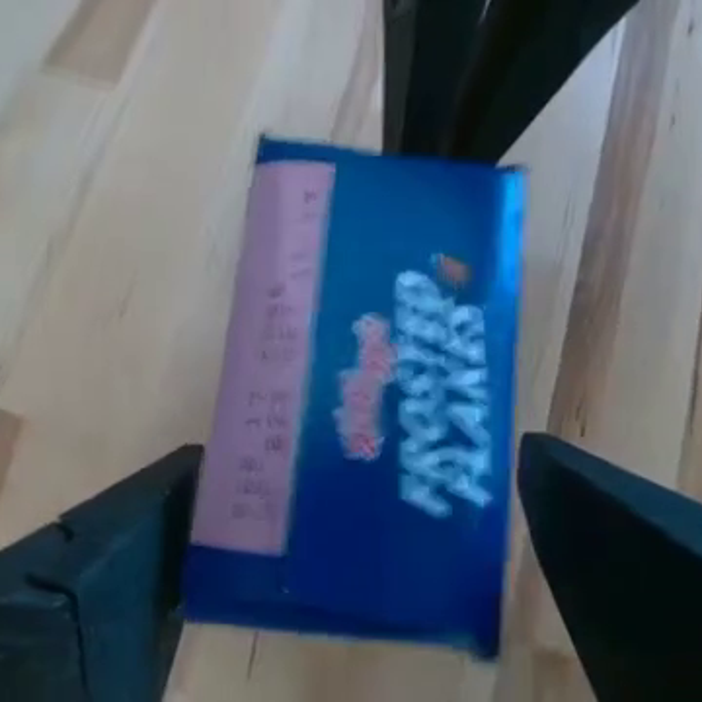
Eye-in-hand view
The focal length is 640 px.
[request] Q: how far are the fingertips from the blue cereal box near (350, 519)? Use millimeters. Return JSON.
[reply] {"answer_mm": 29}
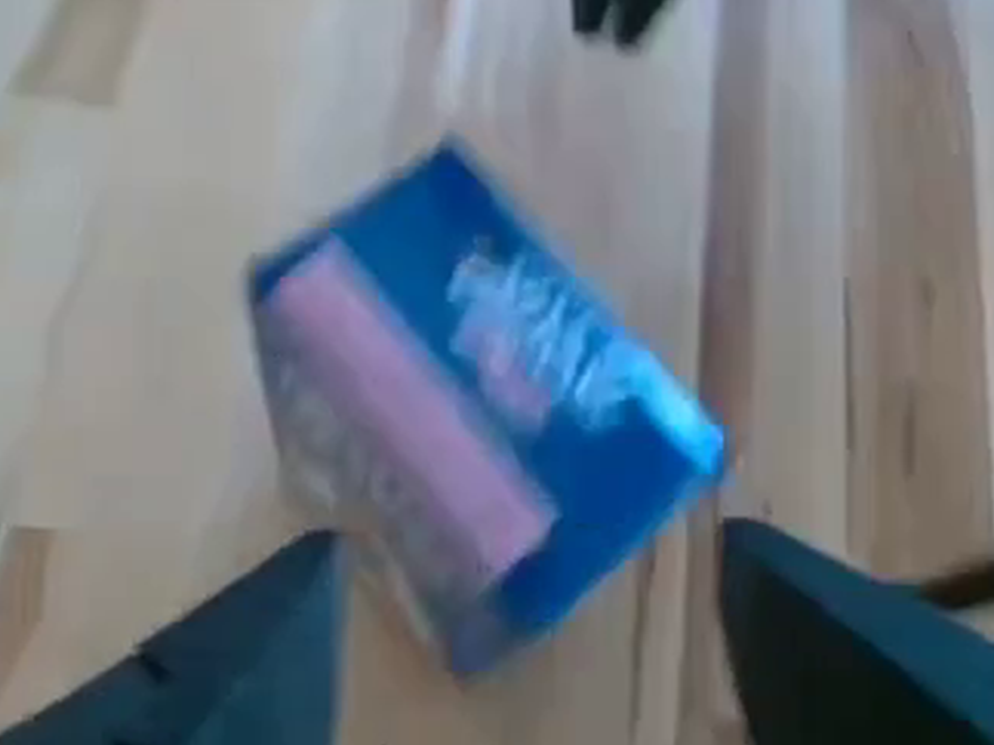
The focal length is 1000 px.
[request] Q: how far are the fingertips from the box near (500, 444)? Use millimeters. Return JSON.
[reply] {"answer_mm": 35}
